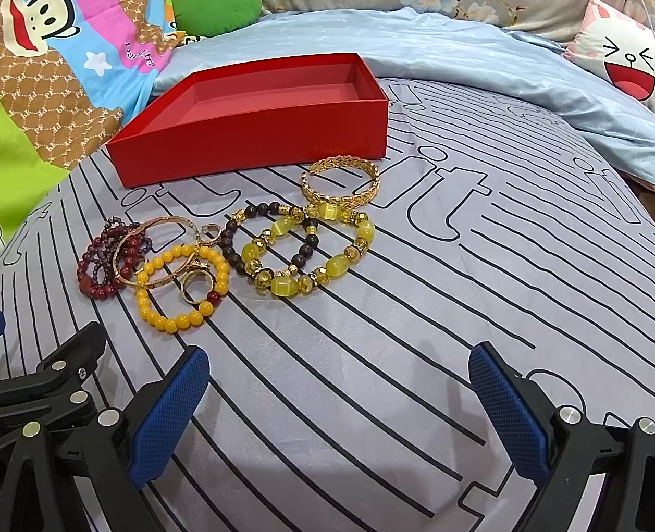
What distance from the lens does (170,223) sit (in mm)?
214

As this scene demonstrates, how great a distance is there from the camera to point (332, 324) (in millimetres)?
153

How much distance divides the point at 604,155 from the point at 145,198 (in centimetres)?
63.8

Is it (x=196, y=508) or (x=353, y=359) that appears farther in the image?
(x=353, y=359)

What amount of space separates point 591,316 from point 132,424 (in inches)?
8.35

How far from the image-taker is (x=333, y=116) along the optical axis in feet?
0.698

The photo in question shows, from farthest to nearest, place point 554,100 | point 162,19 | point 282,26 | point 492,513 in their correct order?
point 282,26 → point 162,19 → point 554,100 → point 492,513

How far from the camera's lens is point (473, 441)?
0.353 ft

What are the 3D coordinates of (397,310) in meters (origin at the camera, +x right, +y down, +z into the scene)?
(0.034, 0.022, 0.155)

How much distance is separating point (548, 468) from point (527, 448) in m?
0.011

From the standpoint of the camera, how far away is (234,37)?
0.689m

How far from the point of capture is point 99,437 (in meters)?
0.056

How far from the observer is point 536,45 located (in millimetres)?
750

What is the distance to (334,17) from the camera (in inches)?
32.69

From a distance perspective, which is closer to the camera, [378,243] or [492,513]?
[492,513]

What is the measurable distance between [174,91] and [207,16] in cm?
75.7

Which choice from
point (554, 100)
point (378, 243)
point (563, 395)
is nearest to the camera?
point (563, 395)

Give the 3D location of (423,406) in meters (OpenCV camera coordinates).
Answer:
(0.039, 0.059, 0.121)

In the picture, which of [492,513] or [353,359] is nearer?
[492,513]

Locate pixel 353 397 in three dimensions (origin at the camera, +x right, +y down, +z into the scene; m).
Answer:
(0.010, 0.055, 0.127)

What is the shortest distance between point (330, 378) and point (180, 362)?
0.213ft

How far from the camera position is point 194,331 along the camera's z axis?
154 mm

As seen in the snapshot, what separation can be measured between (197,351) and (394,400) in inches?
3.17
